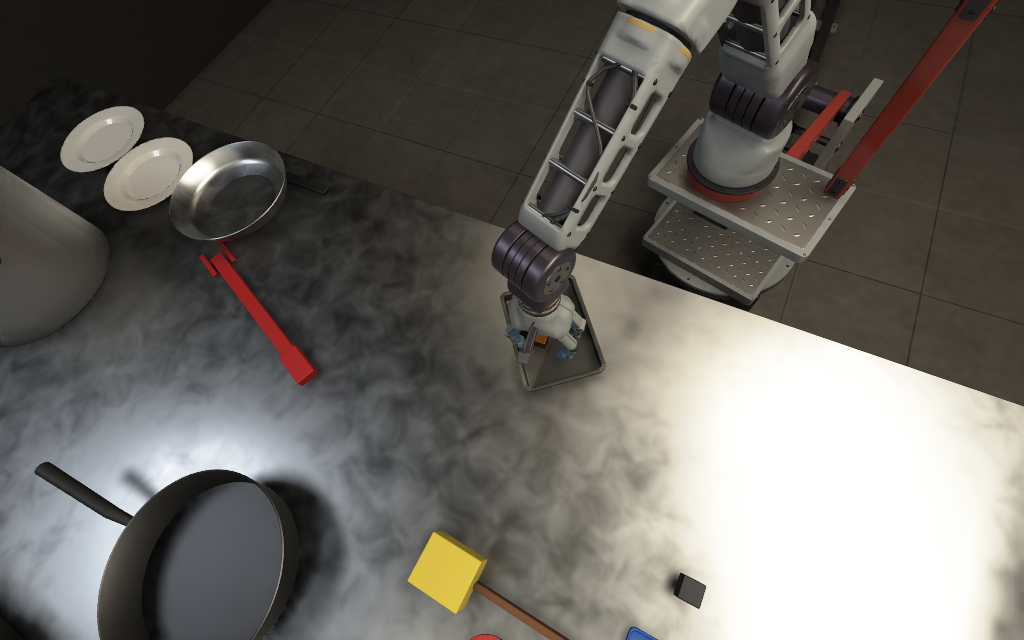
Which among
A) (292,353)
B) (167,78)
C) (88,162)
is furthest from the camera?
(167,78)

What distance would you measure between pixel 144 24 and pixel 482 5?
70.65 inches

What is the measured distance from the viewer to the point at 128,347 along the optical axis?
0.902m

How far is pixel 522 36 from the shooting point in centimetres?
247.0

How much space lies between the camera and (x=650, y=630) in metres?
0.605

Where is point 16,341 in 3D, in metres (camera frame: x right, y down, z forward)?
(-0.998, 0.043, 0.919)

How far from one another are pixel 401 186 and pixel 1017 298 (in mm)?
2396

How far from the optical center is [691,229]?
1.528 metres

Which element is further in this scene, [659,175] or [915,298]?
[915,298]

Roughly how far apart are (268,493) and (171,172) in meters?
0.854

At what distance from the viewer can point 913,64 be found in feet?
6.697

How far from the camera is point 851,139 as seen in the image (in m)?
1.923

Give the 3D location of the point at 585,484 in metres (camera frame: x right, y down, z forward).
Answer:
(0.111, 0.248, 0.689)

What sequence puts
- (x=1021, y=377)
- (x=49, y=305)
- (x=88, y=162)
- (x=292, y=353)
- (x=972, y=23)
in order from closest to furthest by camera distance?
(x=972, y=23), (x=292, y=353), (x=49, y=305), (x=88, y=162), (x=1021, y=377)

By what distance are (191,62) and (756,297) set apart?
3.241m

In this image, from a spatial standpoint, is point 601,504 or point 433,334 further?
point 433,334

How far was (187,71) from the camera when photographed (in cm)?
265.7

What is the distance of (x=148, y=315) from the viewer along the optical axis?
928mm

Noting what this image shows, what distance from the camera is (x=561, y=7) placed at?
2526mm

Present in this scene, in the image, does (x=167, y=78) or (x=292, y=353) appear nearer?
(x=292, y=353)

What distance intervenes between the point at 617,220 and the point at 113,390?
5.523 feet

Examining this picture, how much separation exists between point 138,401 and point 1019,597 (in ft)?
4.499

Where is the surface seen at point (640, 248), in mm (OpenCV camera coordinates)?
(519, -289, 1844)
